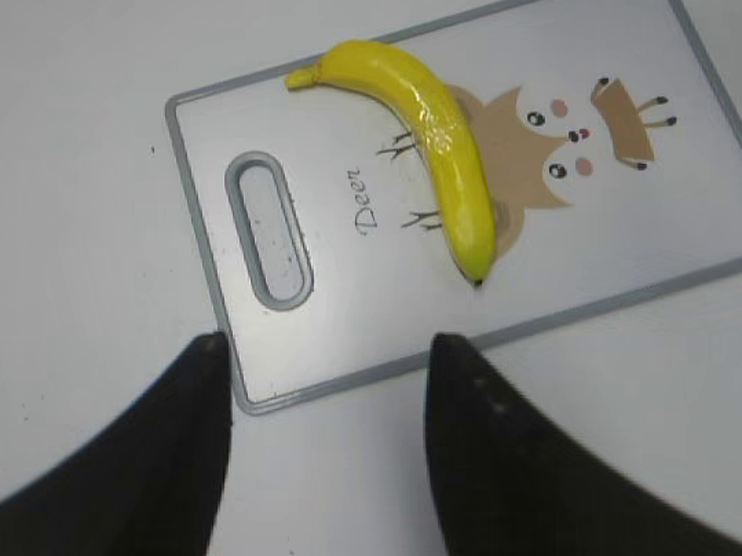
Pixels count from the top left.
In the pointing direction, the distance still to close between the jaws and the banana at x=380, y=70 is 33.3cm.
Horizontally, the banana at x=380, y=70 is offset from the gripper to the right.
